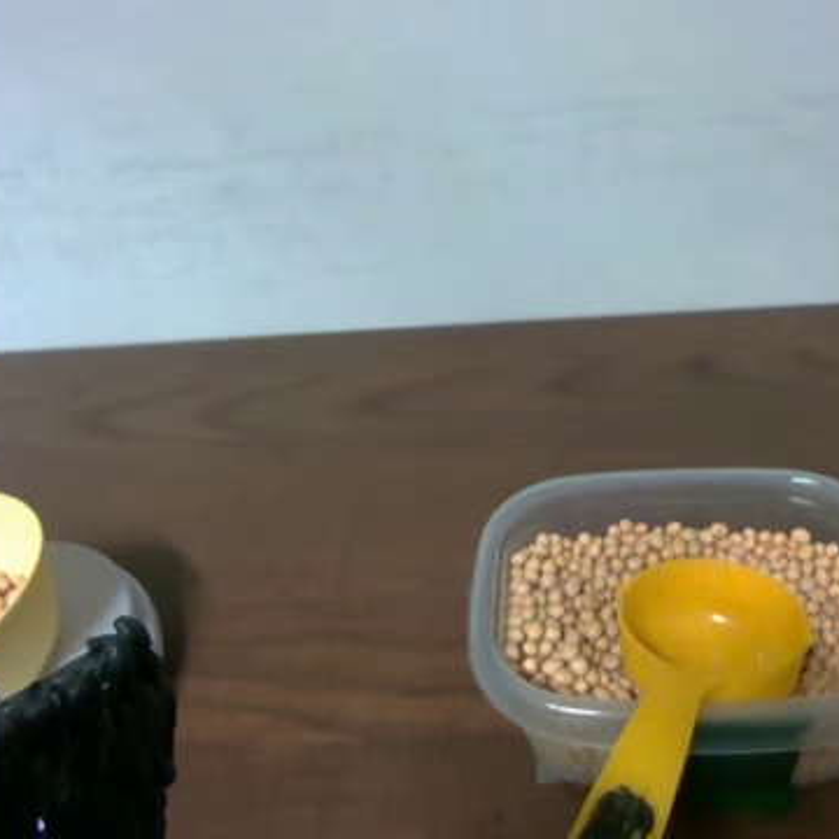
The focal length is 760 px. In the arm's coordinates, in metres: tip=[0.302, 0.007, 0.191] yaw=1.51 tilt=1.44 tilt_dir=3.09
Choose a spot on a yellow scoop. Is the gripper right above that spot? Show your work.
Yellow scoop: at (716, 630)
Where the gripper would land: below the picture
Gap right in the picture ≈ 0.064 m
Gap up in the picture ≈ 0.138 m
Picture right, in the arm's axes = (cos(yaw), sin(yaw)) = (cos(1.51), sin(1.51)) = (0.061, 0.998)
Picture up, in the arm's axes = (-sin(yaw), cos(yaw)) = (-0.998, 0.061)
Move = gap right · picture right + gap up · picture up = 0.064 · (0.061, 0.998) + 0.138 · (-0.998, 0.061) = (-0.134, 0.072) m
New position = tip + move = (0.302, 0.007) + (-0.134, 0.072) = (0.168, 0.079) m
Length of the move = √((-0.134)² + 0.072²) = 0.152 m
Lined up (within 0.02 m)? 0.152 ≥ 0.02, so no
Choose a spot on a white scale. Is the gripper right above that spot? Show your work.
White scale: at (99, 595)
Where the gripper would land: below the picture
Gap right in the picture ≈ -0.203 m
Gap up in the picture ≈ 0.183 m
Picture right, in the arm's axes = (cos(yaw), sin(yaw)) = (cos(1.51), sin(1.51)) = (0.061, 0.998)
Picture up, in the arm's axes = (-sin(yaw), cos(yaw)) = (-0.998, 0.061)
Move = gap right · picture right + gap up · picture up = -0.203 · (0.061, 0.998) + 0.183 · (-0.998, 0.061) = (-0.195, -0.191) m
New position = tip + move = (0.302, 0.007) + (-0.195, -0.191) = (0.107, -0.184) m
Length of the move = √((-0.195)² + (-0.191)²) = 0.273 m
Lined up (within 0.02 m)? 0.273 ≥ 0.02, so no
